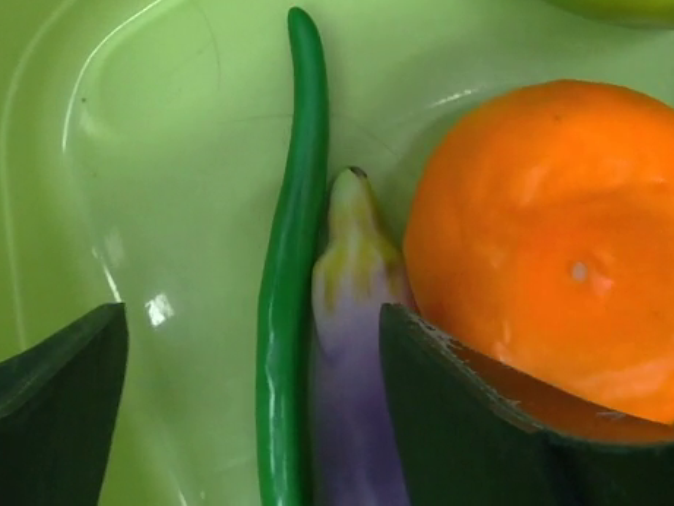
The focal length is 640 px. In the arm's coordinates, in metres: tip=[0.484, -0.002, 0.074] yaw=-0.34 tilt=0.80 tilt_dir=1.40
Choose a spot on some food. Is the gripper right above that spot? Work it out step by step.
Food: at (358, 271)
Going straight down, the gripper lands at: (269, 297)
Gap right in the image ≈ 0.025 m
Gap up in the image ≈ 0.009 m
Image right, in the arm's axes = (cos(yaw), sin(yaw)) = (cos(-0.34), sin(-0.34)) = (0.943, -0.333)
Image up, in the arm's axes = (-sin(yaw), cos(yaw)) = (0.333, 0.943)
Move = gap right × image right + gap up × image up = 0.025 × (0.943, -0.333) + 0.009 × (0.333, 0.943) = (0.027, 0.000) m
Target = tip + move = (0.484, -0.002) + (0.027, 0.000) = (0.511, -0.002) m
Distance to move = √(0.027² + 0.000²) = 0.027 m
Lined up (within 0.02 m)? 0.027 ≥ 0.02, so no
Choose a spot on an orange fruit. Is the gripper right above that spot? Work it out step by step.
Orange fruit: at (582, 256)
Going straight down, the gripper lands at: (269, 297)
Gap right in the image ≈ 0.072 m
Gap up in the image ≈ 0.016 m
Image right, in the arm's axes = (cos(yaw), sin(yaw)) = (cos(-0.34), sin(-0.34)) = (0.943, -0.333)
Image up, in the arm's axes = (-sin(yaw), cos(yaw)) = (0.333, 0.943)
Move = gap right × image right + gap up × image up = 0.072 × (0.943, -0.333) + 0.016 × (0.333, 0.943) = (0.073, -0.009) m
Target = tip + move = (0.484, -0.002) + (0.073, -0.009) = (0.557, -0.011) m
Distance to move = √(0.073² + (-0.009)²) = 0.074 m
Lined up (within 0.02 m)? 0.074 ≥ 0.02, so no
